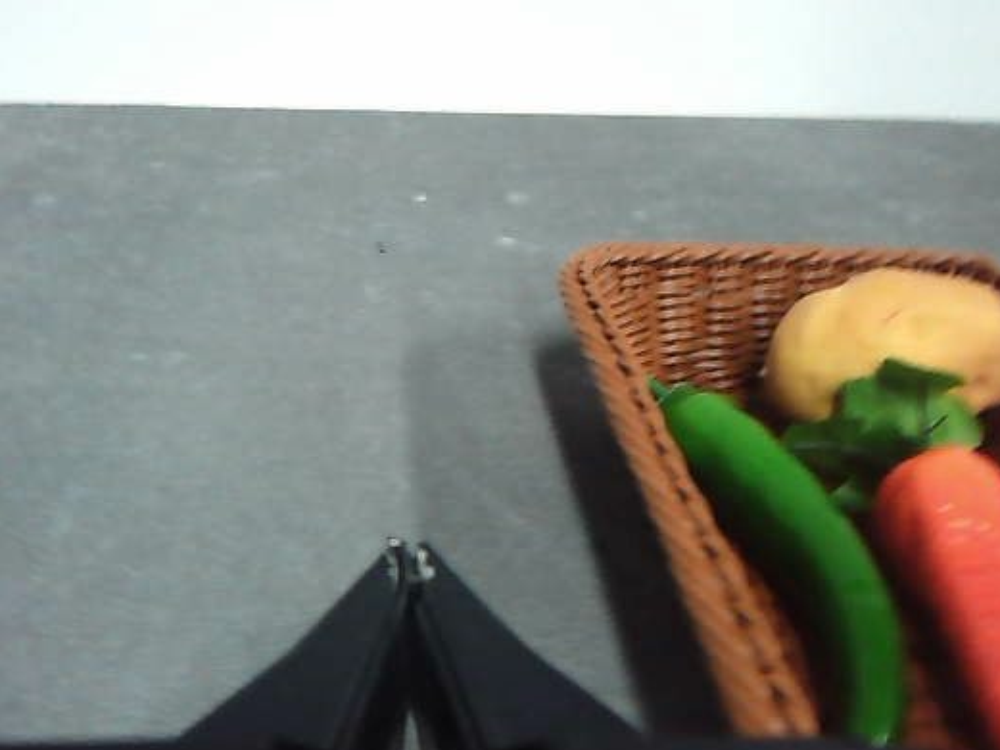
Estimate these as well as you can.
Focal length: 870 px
### How far ahead, along the approach direction, is the green pepper @ (768,499) from the gripper fingers? Give it in cm.
13.3 centimetres

### How far ahead, along the approach direction, is the yellow-brown potato @ (918,317) from the gripper fingers? Give it in cm.
18.9 centimetres

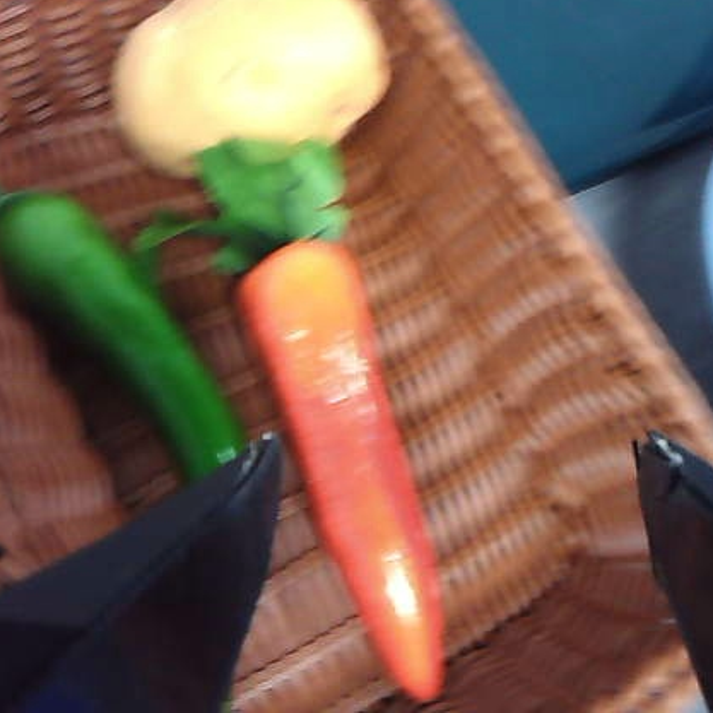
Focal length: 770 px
### How far ahead, along the approach direction, is the brown wicker basket @ (527,366) from the gripper fingers? Give it in cm.
13.7 centimetres

### How far ahead, along the approach direction, is the green vegetable @ (60,260) from the gripper fingers? Give it in cm.
10.9 centimetres

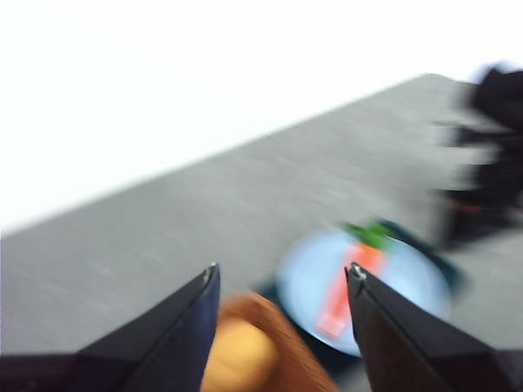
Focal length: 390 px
### How far ahead, along the approach direction, is the yellow-brown potato @ (244,355) from the gripper fingers? Give it in cm.
21.8 centimetres

### How far ahead, along the approach direction, is the brown wicker basket @ (300,381) from the gripper fingers? Give it in cm.
20.7 centimetres

